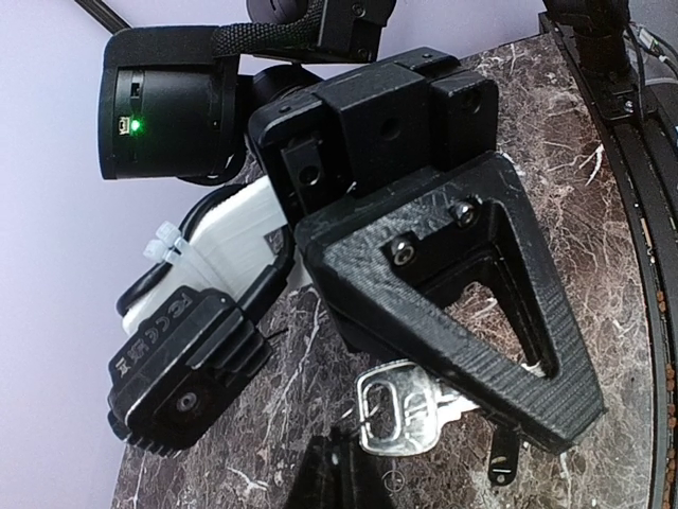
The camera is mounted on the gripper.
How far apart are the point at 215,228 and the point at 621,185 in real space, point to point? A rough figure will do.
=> The point at 215,228 and the point at 621,185 are 34 centimeters apart.
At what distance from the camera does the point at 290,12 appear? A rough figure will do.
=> The distance between the camera and the point at 290,12 comes out to 14 centimeters.
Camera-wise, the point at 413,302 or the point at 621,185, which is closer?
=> In this photo, of the point at 413,302 and the point at 621,185, the one closer to the camera is the point at 413,302.
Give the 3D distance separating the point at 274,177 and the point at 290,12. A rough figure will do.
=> The vector from the point at 274,177 to the point at 290,12 has a length of 10 centimeters.
